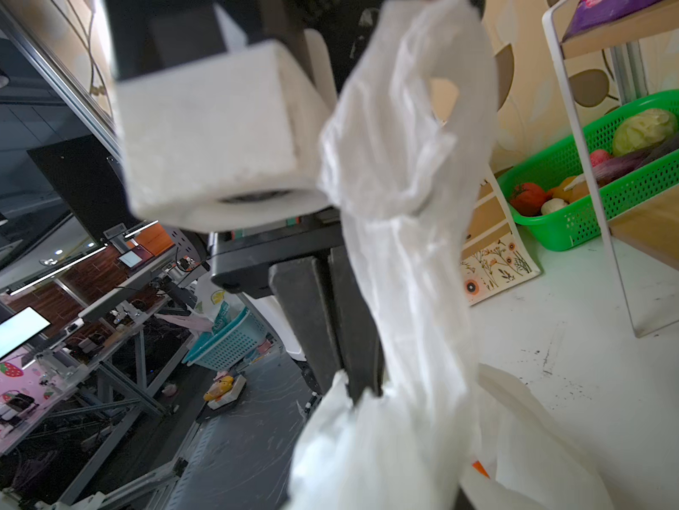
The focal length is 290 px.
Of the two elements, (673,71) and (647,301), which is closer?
(647,301)

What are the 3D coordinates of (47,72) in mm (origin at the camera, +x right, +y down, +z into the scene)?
(-615, -366, 682)

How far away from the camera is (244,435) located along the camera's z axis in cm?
66.7

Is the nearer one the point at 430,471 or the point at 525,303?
the point at 430,471

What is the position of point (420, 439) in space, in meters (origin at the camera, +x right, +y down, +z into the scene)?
(0.019, 0.040, 0.065)

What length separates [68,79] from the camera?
0.690 m

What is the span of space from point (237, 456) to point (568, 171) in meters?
0.925

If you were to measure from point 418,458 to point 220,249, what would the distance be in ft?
0.334

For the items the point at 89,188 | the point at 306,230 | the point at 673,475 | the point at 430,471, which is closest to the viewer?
the point at 430,471

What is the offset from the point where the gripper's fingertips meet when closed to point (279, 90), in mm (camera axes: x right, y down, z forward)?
(-20, -72, -50)

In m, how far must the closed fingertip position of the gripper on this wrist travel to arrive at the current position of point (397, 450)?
0.029

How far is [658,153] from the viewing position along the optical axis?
400 mm

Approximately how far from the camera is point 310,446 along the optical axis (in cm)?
7.4

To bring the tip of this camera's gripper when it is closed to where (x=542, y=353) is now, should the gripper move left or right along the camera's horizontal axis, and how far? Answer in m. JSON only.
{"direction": "right", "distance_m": 0.276}

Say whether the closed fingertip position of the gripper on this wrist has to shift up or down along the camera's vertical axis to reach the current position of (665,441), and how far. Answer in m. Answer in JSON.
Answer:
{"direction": "down", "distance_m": 0.118}

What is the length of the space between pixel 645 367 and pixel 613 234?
0.158 meters

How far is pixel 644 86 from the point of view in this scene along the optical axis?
0.518m

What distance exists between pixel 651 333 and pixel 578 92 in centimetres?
52.7

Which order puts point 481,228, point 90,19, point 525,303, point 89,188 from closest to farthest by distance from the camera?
point 525,303 < point 481,228 < point 90,19 < point 89,188

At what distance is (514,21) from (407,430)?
2.492 ft

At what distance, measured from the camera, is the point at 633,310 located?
0.335 m

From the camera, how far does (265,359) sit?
884 millimetres

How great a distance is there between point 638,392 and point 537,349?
114mm

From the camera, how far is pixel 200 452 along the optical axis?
722mm

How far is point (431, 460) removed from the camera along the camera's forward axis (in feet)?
0.209

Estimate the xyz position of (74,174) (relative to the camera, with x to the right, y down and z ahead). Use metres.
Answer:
(-0.655, -0.189, 0.797)
